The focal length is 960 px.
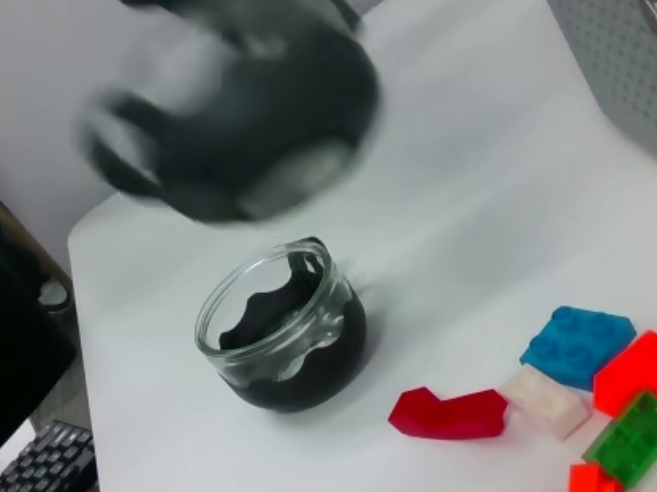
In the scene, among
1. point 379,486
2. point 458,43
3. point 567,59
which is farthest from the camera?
point 458,43

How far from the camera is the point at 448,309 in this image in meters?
0.45

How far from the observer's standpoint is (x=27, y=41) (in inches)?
29.81

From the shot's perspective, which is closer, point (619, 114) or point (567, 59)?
point (619, 114)

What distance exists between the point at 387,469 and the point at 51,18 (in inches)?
20.25

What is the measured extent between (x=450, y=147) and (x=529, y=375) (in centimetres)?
20.9

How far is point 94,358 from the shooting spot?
0.60 metres

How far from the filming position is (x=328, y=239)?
558 mm

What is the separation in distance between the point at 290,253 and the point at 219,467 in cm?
10.7

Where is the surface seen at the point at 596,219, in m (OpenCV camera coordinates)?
(0.121, -0.012, 0.444)

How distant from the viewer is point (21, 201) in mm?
802

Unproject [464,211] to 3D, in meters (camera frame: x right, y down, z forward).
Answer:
(0.071, -0.018, 0.506)

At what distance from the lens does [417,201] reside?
0.54m

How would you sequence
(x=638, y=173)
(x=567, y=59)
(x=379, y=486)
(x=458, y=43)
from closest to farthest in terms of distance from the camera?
(x=379, y=486) < (x=638, y=173) < (x=567, y=59) < (x=458, y=43)

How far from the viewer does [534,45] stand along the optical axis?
602 millimetres

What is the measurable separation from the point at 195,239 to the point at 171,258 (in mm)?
21

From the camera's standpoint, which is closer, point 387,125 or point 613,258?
point 613,258

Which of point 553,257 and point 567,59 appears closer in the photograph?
point 553,257

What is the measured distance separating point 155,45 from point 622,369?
1.798ft

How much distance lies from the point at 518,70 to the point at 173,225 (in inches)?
10.42

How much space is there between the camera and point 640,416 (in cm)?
33.6

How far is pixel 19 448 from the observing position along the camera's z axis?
3.074 ft

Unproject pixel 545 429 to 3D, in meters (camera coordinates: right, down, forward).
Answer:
(0.082, 0.069, 0.367)
